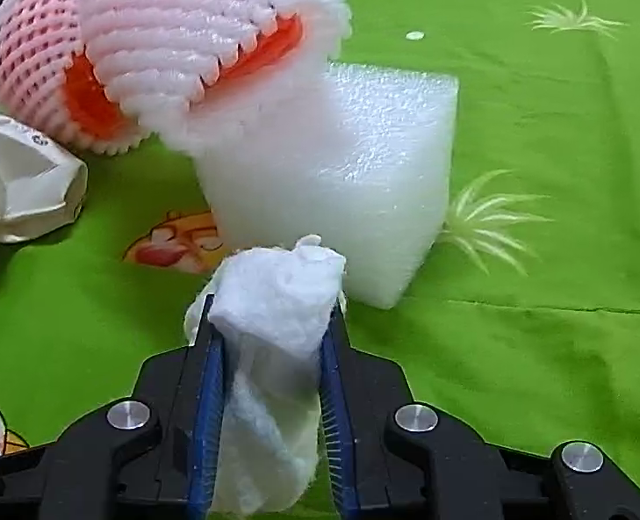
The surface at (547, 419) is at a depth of 14.0 centimetres.
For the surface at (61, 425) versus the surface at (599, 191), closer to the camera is the surface at (61, 425).
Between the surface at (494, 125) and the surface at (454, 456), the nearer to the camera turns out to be the surface at (454, 456).
